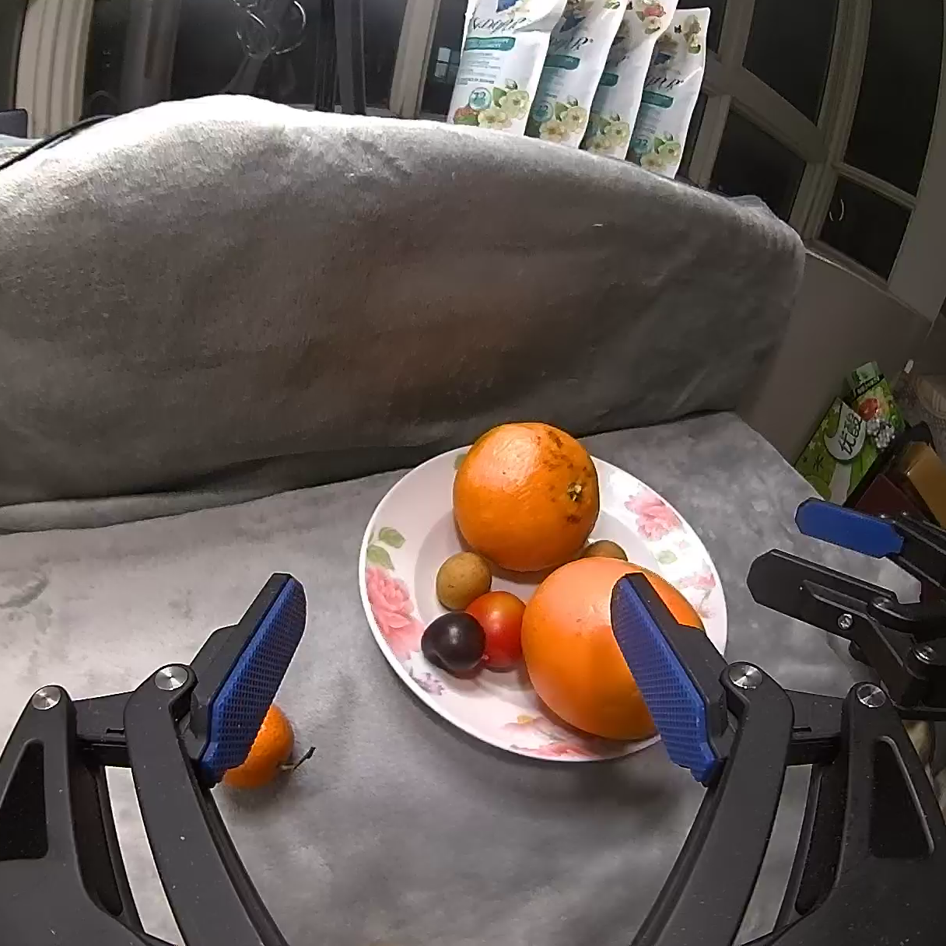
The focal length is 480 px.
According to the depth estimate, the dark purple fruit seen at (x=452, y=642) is 0.168 metres from the camera.
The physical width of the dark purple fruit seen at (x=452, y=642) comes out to 0.024 metres.
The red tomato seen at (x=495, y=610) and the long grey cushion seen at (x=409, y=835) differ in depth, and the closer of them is the long grey cushion.
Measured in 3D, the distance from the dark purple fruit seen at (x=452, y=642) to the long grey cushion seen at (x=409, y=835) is 0.081 metres.
